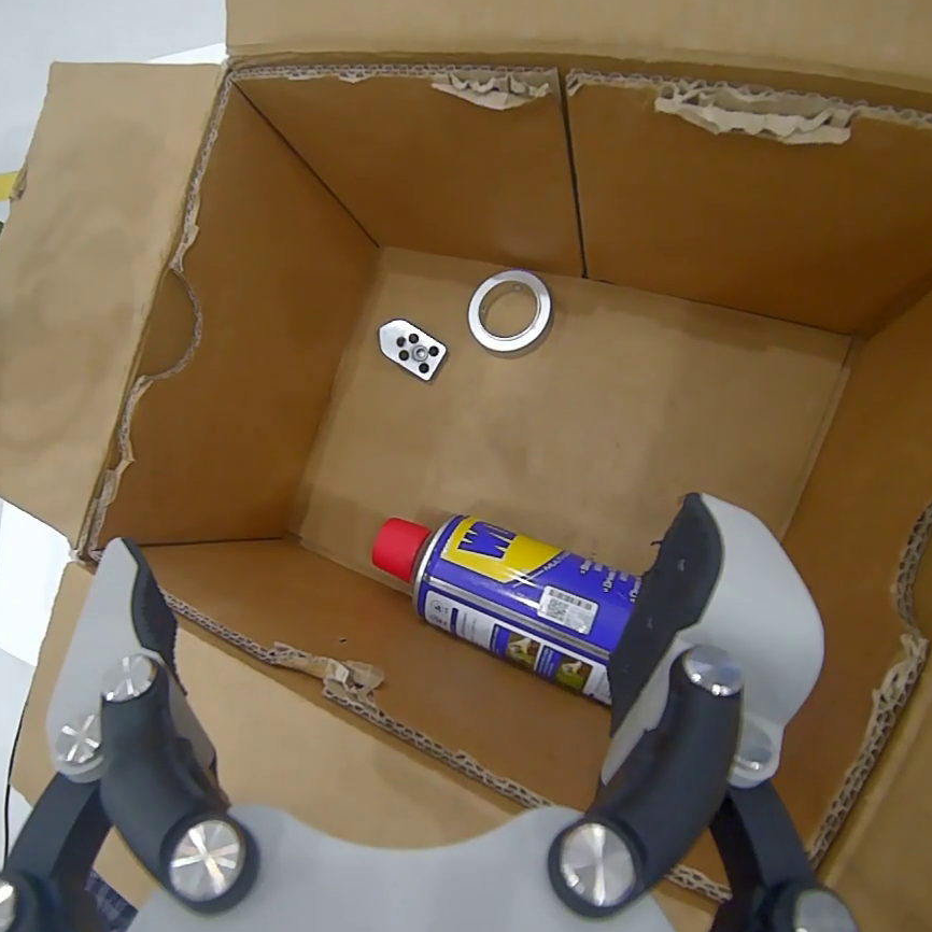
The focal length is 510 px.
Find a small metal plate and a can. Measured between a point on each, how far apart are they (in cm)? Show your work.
Small metal plate: pixel (410, 349), depth ≈ 32.1 cm
Can: pixel (507, 593), depth ≈ 24.5 cm
Difference in the image plane ≈ 14.9 cm
Depth difference = 32.1 − 24.5 = 7.6 cm
Total distance = √(difference in the image plane² + depth difference²) = √(14.9² + 7.6²) = 16.7 cm
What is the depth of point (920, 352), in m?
0.178
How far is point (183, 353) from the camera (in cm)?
24.6
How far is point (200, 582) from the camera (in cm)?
24.1
